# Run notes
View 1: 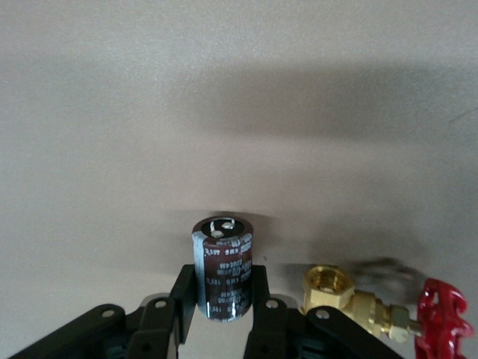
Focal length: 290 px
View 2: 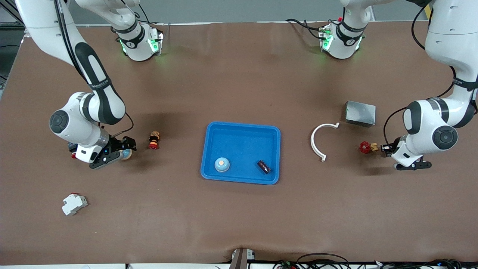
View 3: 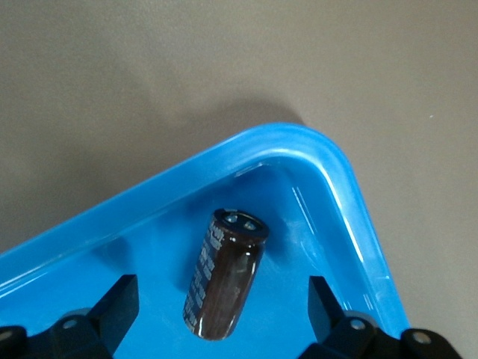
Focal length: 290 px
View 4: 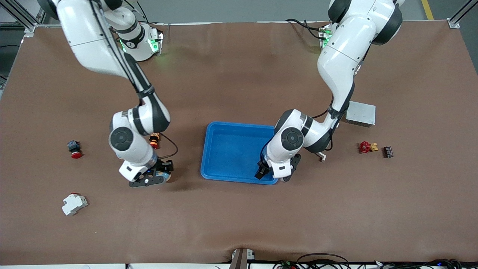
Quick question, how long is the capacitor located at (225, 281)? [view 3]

around 6.6 cm

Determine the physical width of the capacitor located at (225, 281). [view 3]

around 3.0 cm

